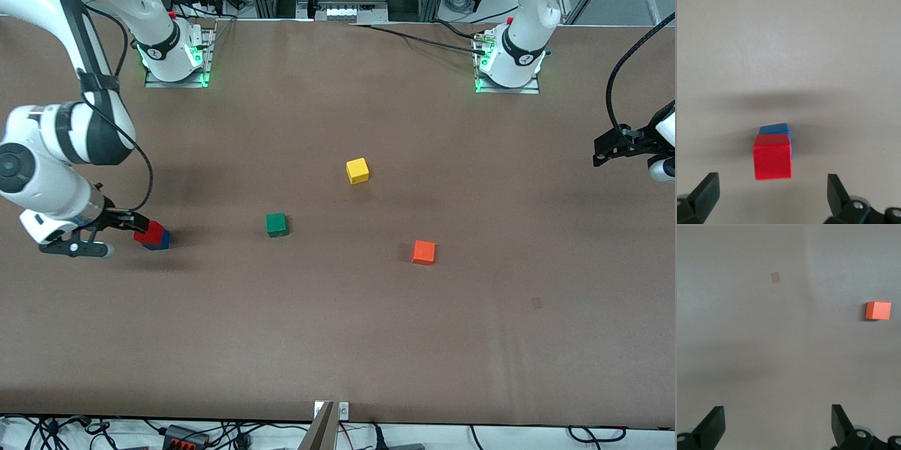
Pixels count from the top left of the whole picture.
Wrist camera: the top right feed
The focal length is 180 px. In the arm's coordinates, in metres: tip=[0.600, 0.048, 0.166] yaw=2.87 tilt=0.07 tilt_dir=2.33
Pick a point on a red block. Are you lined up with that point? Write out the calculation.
Red block: pixel (772, 156)
Spot straight below the gripper: (774, 148)
Offset right in the picture ≈ -0.003 m
Offset up in the picture ≈ -0.011 m
Picture right, in the arm's axes = (cos(yaw), sin(yaw)) = (cos(2.87), sin(2.87)) = (-0.963, 0.268)
Picture up, in the arm's axes = (-sin(yaw), cos(yaw)) = (-0.268, -0.963)
Move = offset right × picture right + offset up × picture up = -0.003 × (-0.963, 0.268) + (-0.011) × (-0.268, -0.963) = (0.006, 0.010) m
Target = tip + move = (0.600, 0.048) + (0.006, 0.010) = (0.606, 0.058) m
Distance to move = √(0.006² + 0.010²) = 0.012 m
Lined up (within 0.02 m)? 0.012 < 0.02, so yes
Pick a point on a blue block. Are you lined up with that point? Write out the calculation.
Blue block: pixel (774, 128)
Spot straight below the gripper: (774, 148)
Offset right in the picture ≈ 0.000 m
Offset up in the picture ≈ 0.007 m
Picture right, in the arm's axes = (cos(yaw), sin(yaw)) = (cos(2.87), sin(2.87)) = (-0.963, 0.268)
Picture up, in the arm's axes = (-sin(yaw), cos(yaw)) = (-0.268, -0.963)
Move = offset right × picture right + offset up × picture up = 0.000 × (-0.963, 0.268) + 0.007 × (-0.268, -0.963) = (-0.002, -0.007) m
Target = tip + move = (0.600, 0.048) + (-0.002, -0.007) = (0.598, 0.041) m
Distance to move = √((-0.002)² + (-0.007)²) = 0.007 m
Lined up (within 0.02 m)? 0.007 < 0.02, so yes
